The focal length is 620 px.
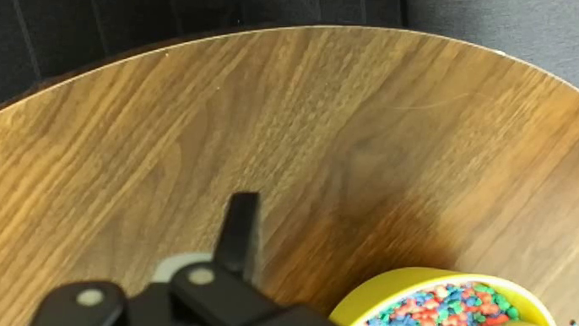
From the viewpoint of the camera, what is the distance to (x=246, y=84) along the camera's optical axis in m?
0.349

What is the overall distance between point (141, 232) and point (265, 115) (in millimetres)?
99

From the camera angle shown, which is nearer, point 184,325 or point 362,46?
point 184,325

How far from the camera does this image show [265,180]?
372mm

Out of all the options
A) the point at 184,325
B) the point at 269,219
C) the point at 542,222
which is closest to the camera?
the point at 184,325

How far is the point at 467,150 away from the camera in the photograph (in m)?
0.401

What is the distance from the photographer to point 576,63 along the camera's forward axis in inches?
42.37

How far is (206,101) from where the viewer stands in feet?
1.137

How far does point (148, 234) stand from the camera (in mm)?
365

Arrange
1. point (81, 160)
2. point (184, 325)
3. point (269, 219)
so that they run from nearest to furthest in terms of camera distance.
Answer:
point (184, 325) → point (81, 160) → point (269, 219)

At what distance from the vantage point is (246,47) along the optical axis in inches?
13.45

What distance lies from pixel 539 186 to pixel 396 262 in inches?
4.50

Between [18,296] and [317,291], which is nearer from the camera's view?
[18,296]

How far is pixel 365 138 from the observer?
37.9cm

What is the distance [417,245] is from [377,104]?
106 millimetres

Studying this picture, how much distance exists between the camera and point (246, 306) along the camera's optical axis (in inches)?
4.17

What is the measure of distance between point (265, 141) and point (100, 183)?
0.095 meters

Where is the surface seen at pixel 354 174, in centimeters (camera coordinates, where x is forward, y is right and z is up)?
(38.6, 4.0, -0.7)

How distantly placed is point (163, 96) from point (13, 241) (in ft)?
0.379

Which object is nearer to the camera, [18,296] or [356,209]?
[18,296]

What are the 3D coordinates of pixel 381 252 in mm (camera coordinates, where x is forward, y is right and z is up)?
(411, 62, -59)

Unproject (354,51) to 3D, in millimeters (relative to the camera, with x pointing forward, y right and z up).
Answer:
(358, 38, 65)

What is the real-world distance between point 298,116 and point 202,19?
0.860 m
